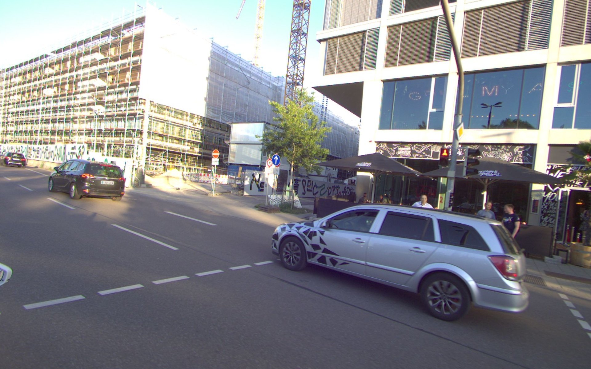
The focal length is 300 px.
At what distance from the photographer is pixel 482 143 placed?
15.8m

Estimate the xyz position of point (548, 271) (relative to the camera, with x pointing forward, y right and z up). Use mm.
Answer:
(3875, 3204, -974)

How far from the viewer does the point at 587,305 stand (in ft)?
19.9

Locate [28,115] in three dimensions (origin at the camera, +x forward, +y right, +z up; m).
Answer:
(66.19, -58.49, 16.14)

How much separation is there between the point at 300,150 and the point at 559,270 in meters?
12.8

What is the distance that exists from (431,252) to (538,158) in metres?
14.2

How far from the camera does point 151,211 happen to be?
11.8 m

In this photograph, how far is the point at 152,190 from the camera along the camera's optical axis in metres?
22.5

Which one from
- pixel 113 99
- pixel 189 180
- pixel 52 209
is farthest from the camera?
pixel 113 99

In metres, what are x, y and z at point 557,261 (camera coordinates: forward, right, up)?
(9.58, 8.23, -2.09)

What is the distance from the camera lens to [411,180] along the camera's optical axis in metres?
21.2

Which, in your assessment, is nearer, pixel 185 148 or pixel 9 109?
pixel 185 148

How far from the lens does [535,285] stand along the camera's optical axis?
376cm

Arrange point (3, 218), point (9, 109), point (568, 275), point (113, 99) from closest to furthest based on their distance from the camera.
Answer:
point (3, 218), point (568, 275), point (113, 99), point (9, 109)

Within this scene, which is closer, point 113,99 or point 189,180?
point 189,180

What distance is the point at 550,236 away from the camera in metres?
9.76

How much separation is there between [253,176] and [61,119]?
48744mm

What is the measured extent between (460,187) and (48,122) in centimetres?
7208

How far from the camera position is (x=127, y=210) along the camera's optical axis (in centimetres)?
1119

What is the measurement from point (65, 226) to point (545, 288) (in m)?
9.20

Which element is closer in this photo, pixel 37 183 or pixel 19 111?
pixel 37 183

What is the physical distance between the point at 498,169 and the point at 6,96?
9882 cm

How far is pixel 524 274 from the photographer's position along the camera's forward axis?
3830 mm
